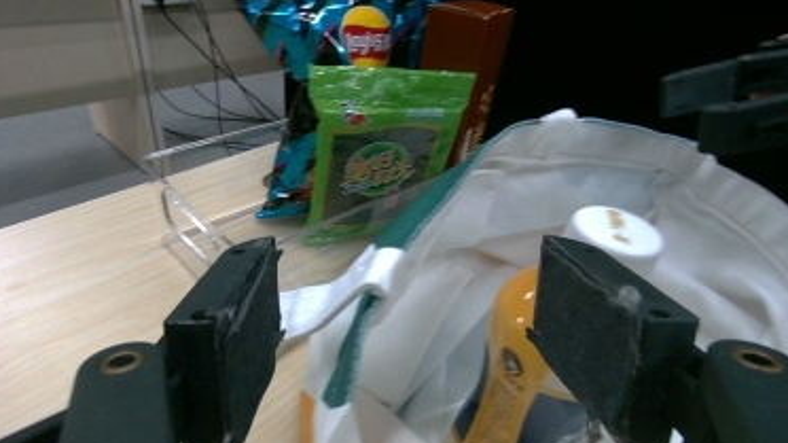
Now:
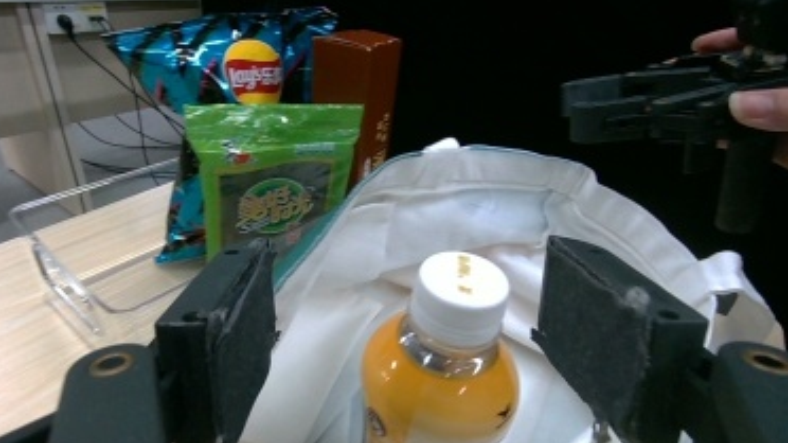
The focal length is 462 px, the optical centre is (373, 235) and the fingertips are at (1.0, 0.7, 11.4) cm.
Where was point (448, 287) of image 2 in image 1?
[603, 237]
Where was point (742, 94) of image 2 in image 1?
out of view
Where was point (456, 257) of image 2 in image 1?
[605, 212]
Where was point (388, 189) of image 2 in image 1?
[502, 156]
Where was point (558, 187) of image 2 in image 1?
[669, 167]
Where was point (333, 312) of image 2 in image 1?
[428, 277]
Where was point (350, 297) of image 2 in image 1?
[442, 264]
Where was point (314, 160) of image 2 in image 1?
[423, 125]
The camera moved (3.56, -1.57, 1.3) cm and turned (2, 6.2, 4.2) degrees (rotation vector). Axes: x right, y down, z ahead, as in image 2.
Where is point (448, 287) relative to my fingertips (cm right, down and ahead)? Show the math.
Match in image 1: (603, 237)
Lens distortion: small
With the camera's turn undone = (603, 237) rotated by (-2, -6.2, -4.2) degrees = (544, 238)
Disparity in x = 544 - 448 = 96 px
Pixels from centre = 544 - 373 = 171 px
Depth = (focal length × move right - pixels from centre × move ahead) / disparity = (462 × 3.56 - 171 × 1.3) / 96 = (1644.72 - 222.3) / 96 = 1422.42 / 96 = 14.8 cm
Right of the camera = (x - centre x) × depth / focal length = (448 - 373) × 14.8 / 462 = 2.4 cm
Down from the camera = (y - centre y) × depth / focal length = (287 - 235) × 14.8 / 462 = 1.7 cm
Offset = (right, down, depth) - fingertips = (2.4, 1.7, 14.8) - (1.0, 0.7, 11.4) = (1.4, 1.0, 3.4) cm
Between the fingers? no
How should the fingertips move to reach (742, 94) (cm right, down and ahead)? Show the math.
Match in image 1: out of view, so can't triangulate
Estimated depth ≈ 23.2 cm
Right of the camera ≈ 18.8 cm
Down from the camera ≈ -7.2 cm
Offset = (right, down, depth) - fingertips = (18.8, -7.2, 23.2) - (1.0, 0.7, 11.4) = (17.8, -7.9, 11.8) cm
Between the fingers? no
